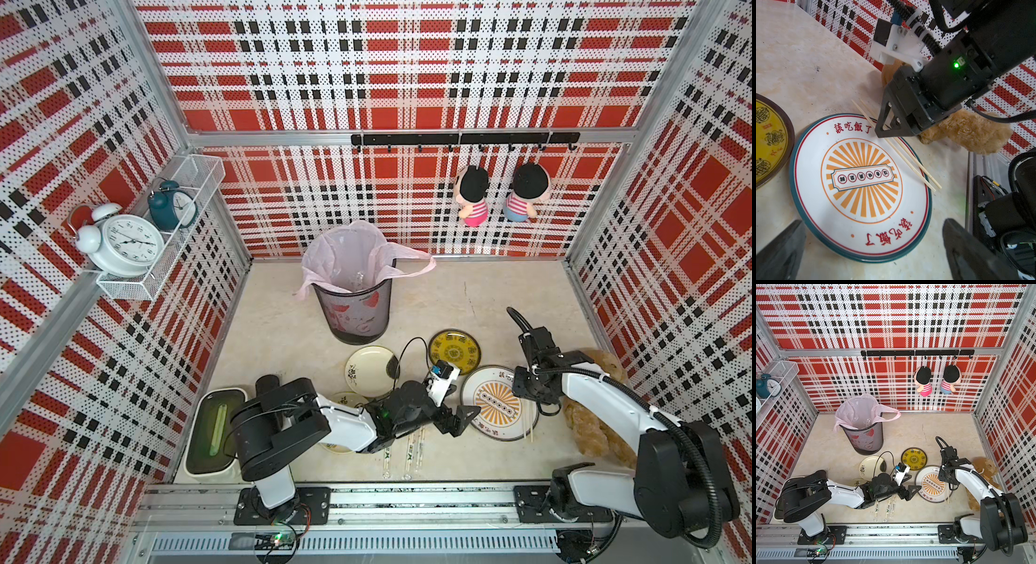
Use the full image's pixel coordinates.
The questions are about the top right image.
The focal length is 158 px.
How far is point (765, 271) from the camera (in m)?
0.07
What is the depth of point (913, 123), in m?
0.19
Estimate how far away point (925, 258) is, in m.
0.20
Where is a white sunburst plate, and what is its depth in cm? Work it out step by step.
Pixel: (811, 184)
Edges: (802, 134), (908, 252)
Span in pixels = √((908 − 802)² + (252 − 134)²) = 159 px
Real span ≈ 17.9 cm
Depth = focal length × real span / span in pixels = 158 × 17.9 / 159 = 17.8 cm
